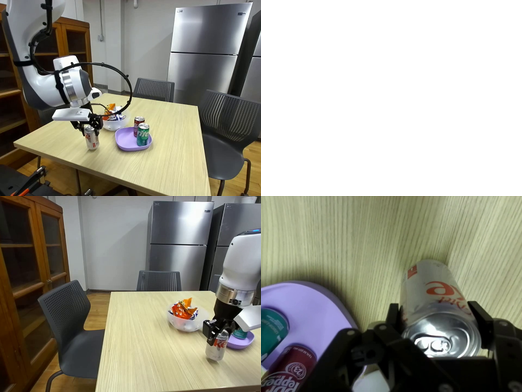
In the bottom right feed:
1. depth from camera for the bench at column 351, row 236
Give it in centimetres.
Its depth is about 22.9 centimetres.
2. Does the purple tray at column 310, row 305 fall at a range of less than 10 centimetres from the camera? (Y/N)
N
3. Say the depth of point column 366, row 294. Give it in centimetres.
I'd say 26.6 centimetres.
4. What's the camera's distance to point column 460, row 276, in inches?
9.3 inches from the camera.
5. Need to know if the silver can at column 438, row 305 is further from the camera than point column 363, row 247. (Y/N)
N
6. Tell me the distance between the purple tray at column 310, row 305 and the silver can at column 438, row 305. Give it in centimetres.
It comes to 21.1 centimetres.
